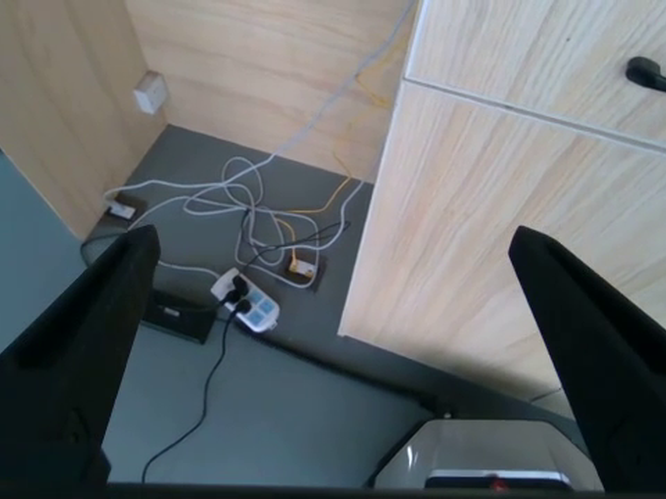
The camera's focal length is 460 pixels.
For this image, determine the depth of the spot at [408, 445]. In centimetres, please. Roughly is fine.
~83 centimetres
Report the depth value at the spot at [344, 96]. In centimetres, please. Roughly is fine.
~102 centimetres
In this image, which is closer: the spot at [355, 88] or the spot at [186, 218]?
the spot at [355, 88]
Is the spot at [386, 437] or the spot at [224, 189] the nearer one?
the spot at [386, 437]
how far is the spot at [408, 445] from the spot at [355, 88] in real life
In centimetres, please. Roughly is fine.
~72 centimetres
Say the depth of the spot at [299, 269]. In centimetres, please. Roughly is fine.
~109 centimetres
